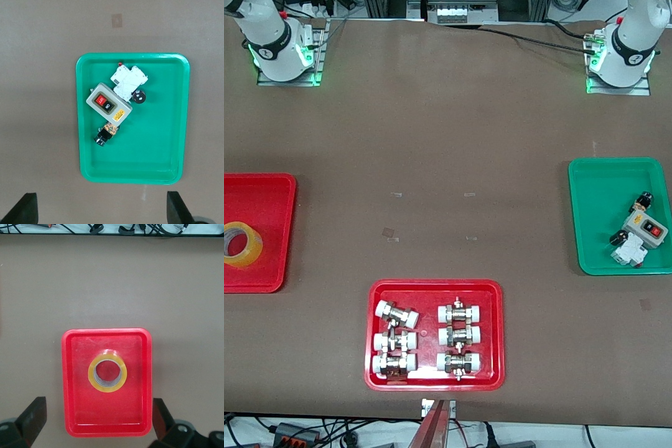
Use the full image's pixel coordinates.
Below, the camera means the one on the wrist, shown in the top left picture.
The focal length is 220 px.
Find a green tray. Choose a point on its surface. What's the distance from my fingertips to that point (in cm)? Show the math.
Where the fingertips would meet: at (103, 196), depth ≈ 16.4 cm
Green tray: at (133, 167), depth ≈ 59.3 cm
Forward = object depth - fingertip depth = 59.3 - 16.4 = 42.9 cm
Right of the fingertips ≈ 5.4 cm
Down from the fingertips ≈ 8.5 cm
Total distance = √(forward² + right² + down²) = √(42.9² + 5.4² + 8.5²) = 44.1 cm
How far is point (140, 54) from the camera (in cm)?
50.4
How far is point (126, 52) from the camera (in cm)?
52.2
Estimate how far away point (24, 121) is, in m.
0.585
